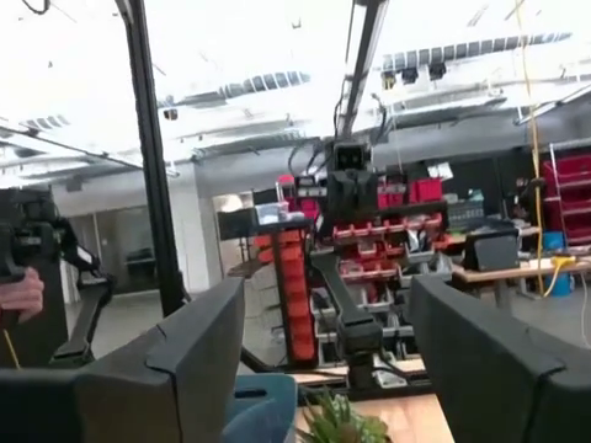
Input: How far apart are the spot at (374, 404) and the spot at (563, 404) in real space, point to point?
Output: approximately 0.79 m
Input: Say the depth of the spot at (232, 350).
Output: approximately 0.09 m
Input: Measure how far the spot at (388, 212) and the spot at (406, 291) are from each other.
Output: approximately 0.50 m
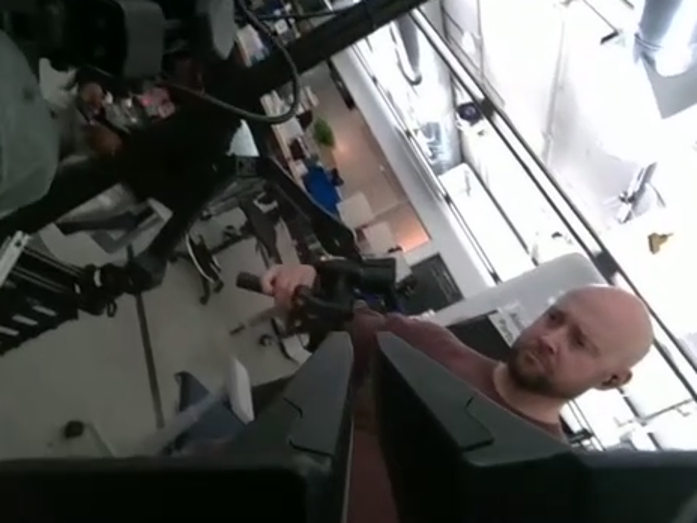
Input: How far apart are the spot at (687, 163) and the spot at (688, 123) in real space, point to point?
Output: approximately 0.56 m
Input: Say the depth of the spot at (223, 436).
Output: approximately 1.51 m
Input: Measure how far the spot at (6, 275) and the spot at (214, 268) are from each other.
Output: approximately 3.24 m
